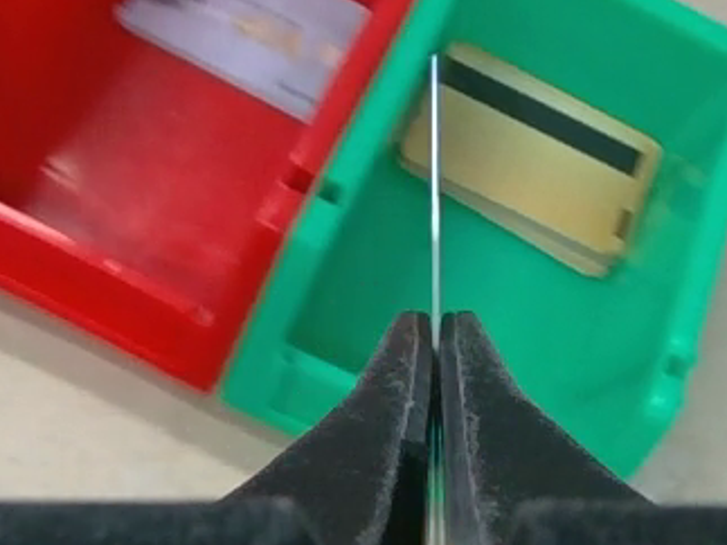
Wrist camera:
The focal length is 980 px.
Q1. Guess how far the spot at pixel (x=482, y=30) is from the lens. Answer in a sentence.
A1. It's about 366 millimeters away.

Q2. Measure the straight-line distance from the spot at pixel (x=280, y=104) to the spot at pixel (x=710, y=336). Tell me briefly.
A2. Best guess: 188 millimeters.

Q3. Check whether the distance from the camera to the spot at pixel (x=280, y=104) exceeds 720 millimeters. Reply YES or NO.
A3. NO.

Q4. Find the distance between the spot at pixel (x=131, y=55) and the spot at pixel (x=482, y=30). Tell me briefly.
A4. Somewhere around 131 millimeters.

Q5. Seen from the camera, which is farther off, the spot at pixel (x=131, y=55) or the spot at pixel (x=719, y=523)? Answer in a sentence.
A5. It's the spot at pixel (x=131, y=55).

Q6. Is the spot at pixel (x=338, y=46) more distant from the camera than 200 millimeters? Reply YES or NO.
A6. YES.

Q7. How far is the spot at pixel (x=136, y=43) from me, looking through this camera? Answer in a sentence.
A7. I'd say 369 millimeters.

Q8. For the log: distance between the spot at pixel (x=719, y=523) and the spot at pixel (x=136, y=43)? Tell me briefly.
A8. Just about 362 millimeters.

